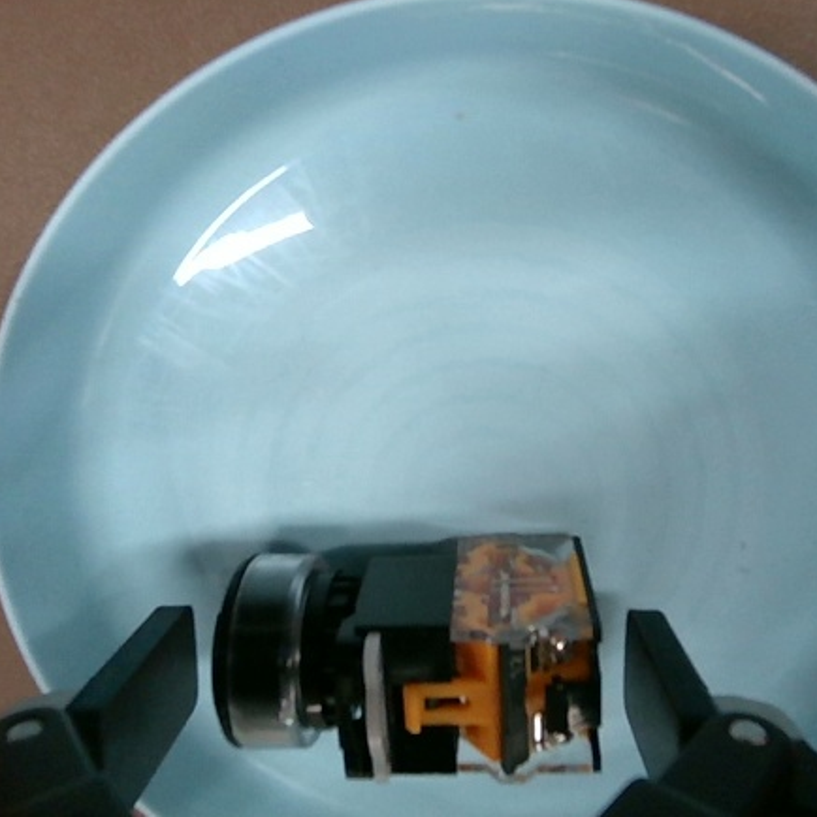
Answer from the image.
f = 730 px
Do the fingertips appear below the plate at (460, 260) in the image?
yes
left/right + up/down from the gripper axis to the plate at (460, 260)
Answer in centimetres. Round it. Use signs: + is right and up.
(1, 9)
